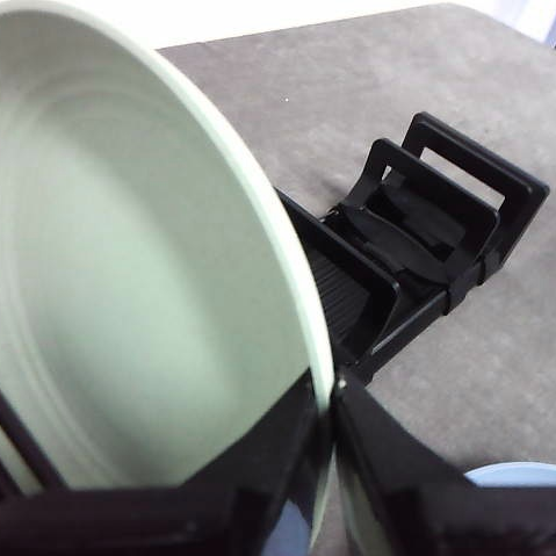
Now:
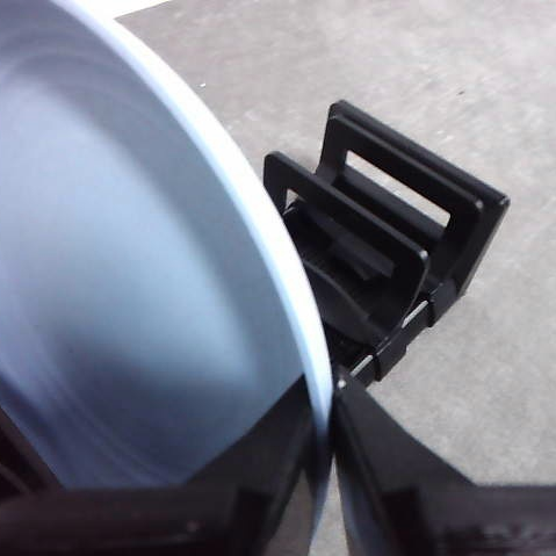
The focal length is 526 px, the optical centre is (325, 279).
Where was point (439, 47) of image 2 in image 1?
[466, 96]
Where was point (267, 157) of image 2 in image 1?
[374, 142]
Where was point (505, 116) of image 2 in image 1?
[521, 152]
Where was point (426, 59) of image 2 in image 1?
[457, 104]
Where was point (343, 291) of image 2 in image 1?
[420, 248]
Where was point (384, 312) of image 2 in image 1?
[456, 261]
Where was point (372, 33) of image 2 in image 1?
[413, 79]
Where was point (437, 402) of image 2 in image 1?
[489, 334]
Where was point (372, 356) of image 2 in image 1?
[445, 292]
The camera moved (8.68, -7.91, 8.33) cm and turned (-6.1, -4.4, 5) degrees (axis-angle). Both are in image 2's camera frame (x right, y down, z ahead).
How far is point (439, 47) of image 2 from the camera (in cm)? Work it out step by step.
In image 1: (466, 96)
Lens distortion: small
With the camera's turn undone = (466, 96) rotated by (6.1, 4.4, -5) degrees = (498, 11)
Parallax in x = 498 - 439 = 59 px
Pixels from centre = 498 - 325 = 173 px
Depth = (focal length · move right - pixels from centre · move ahead) / parallax = (526 · 8.68 - 173 · 8.33) / 59 = (4565.68 - 1441.09) / 59 = 3124.59 / 59 = 53.0 cm
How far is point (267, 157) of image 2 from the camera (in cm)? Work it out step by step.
In image 1: (374, 142)
Lens distortion: small
With the camera's turn undone = (374, 142) rotated by (6.1, 4.4, -5) degrees = (402, 73)
Parallax in x = 402 - 267 = 135 px
Pixels from centre = 402 - 325 = 77 px
Depth = (focal length · move right - pixels from centre · move ahead) / parallax = (526 · 8.68 - 77 · 8.33) / 135 = (4565.68 - 641.41) / 135 = 3924.27 / 135 = 29.1 cm
